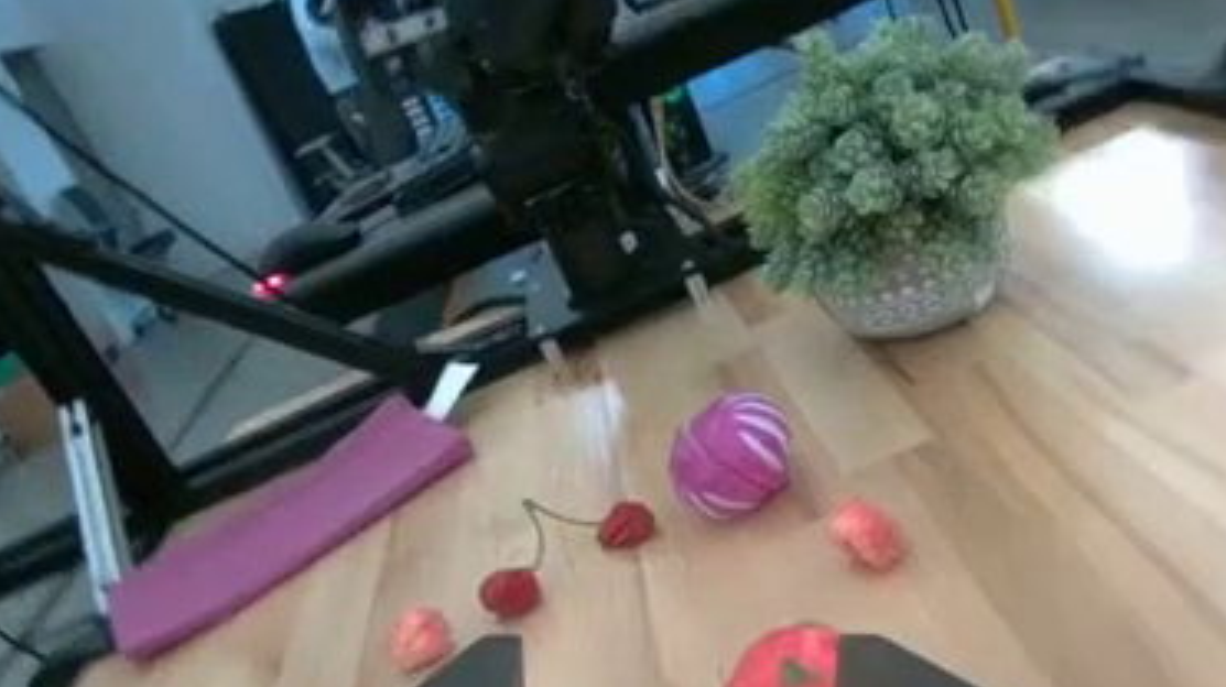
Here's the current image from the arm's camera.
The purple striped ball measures 1.9in across.
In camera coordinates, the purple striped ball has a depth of 17.4in.
